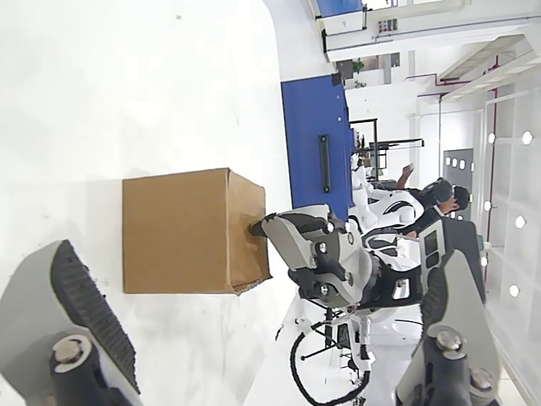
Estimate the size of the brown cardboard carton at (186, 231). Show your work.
Actual span ~ 8.6 cm
Endpoints: (123, 234), (247, 230)
Span in the image = sqrt((247 - 123)**2 + (234 - 230)**2) = 124 px
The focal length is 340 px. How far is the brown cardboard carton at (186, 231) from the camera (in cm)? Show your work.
Depth = focal length * actual span / span in the image = 340 * 8.6 / 124 = 23.6 cm
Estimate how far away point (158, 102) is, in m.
0.275
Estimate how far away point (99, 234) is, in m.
0.209
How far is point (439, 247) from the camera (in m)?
0.247
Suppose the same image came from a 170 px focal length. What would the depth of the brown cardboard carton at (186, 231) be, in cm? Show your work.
Depth = focal length * actual span / span in the image = 170 * 8.6 / 124 = 11.8 cm
